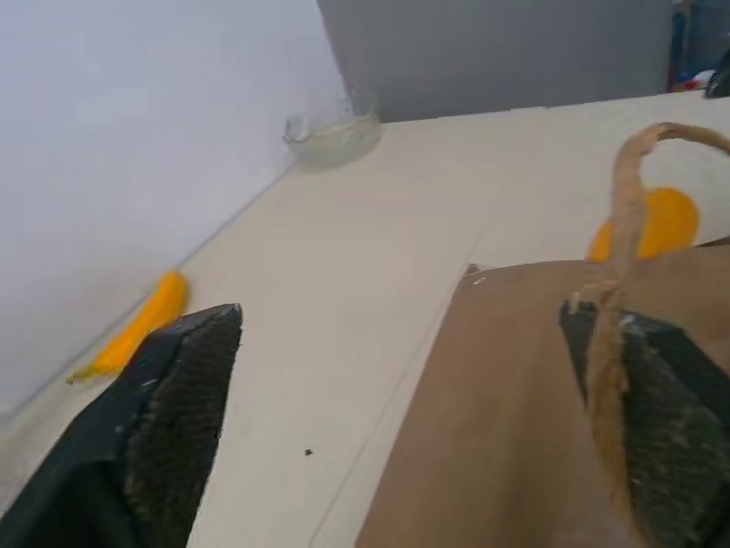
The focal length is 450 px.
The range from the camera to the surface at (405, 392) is 0.35 metres.
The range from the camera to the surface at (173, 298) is 0.52 metres.
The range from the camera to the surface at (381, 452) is 0.31 metres.
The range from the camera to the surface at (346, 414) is 0.35 metres.
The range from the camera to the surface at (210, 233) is 0.68 metres.
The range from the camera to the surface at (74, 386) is 0.50 metres.
